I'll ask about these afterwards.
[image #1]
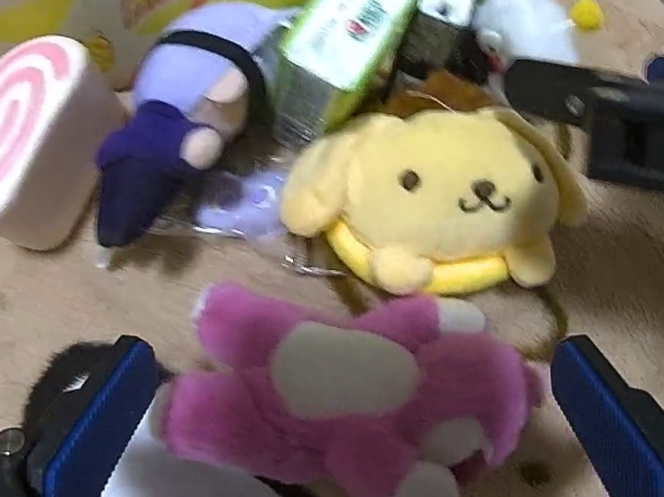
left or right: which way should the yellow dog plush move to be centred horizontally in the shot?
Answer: Left.
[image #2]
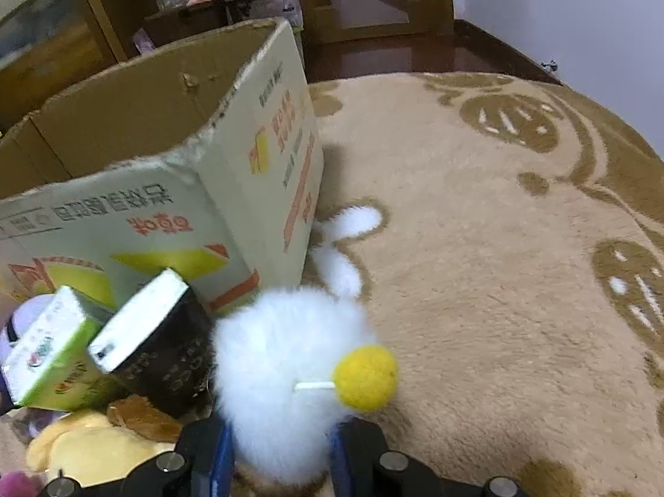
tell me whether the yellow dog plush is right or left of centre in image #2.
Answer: Left.
